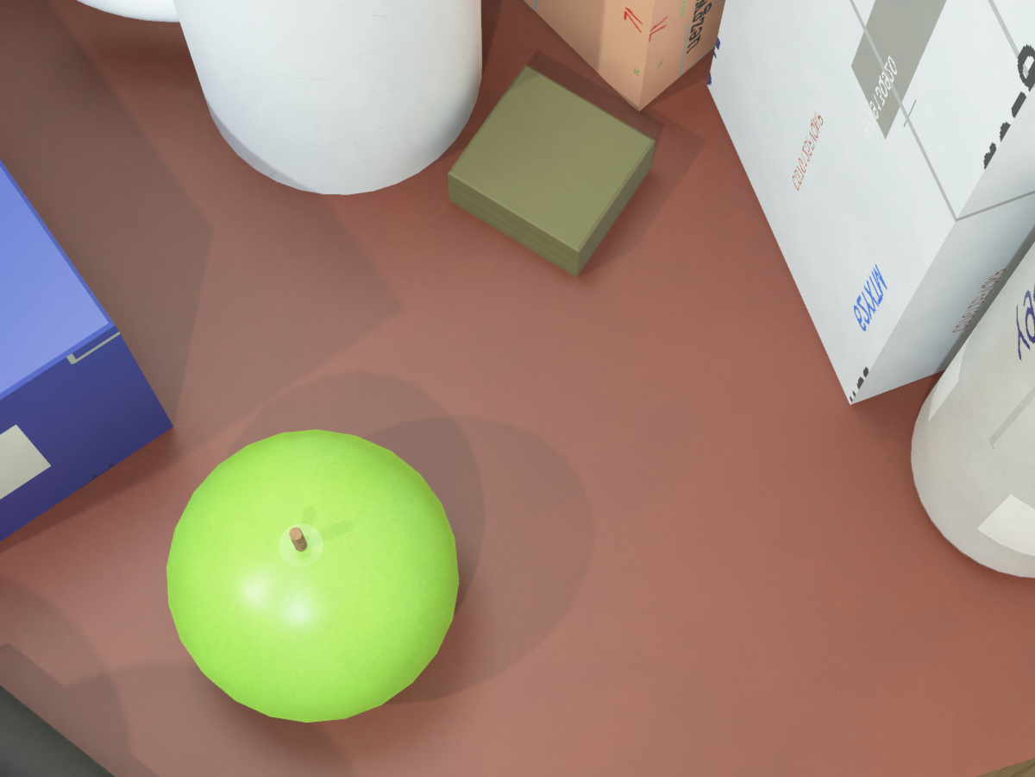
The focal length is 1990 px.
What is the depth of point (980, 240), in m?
0.363
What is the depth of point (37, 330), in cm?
38.1
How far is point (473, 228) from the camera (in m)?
0.465
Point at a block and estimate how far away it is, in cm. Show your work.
Location: (550, 170)
Opposite edges: (480, 127), (620, 211)
Span in the image = √((620 − 480)² + (211 − 127)²) = 163 px
True span ≈ 3.7 cm
Depth = focal length × true span / span in the image = 1990 × 3.7 / 163 = 45.2 cm
